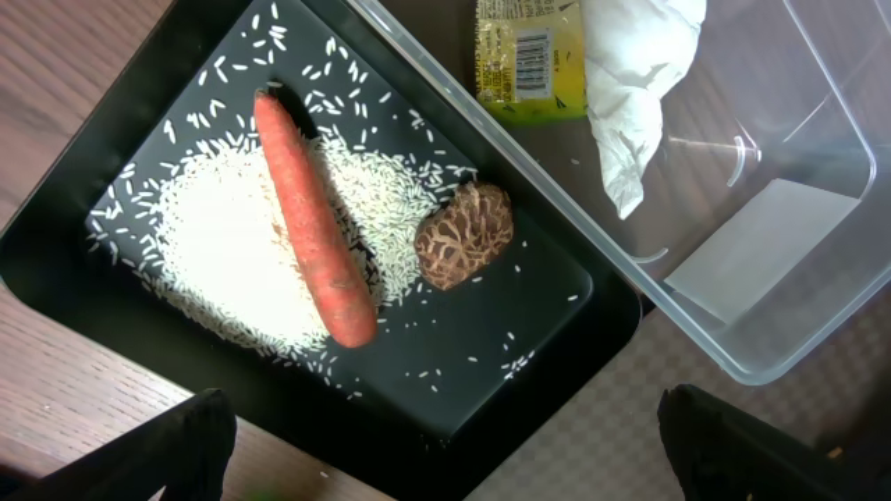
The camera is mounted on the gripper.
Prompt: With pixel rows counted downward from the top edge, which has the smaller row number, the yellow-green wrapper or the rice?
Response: the yellow-green wrapper

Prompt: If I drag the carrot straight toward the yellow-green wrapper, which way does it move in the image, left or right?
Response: right

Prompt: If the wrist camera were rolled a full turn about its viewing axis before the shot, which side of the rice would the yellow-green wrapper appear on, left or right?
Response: right

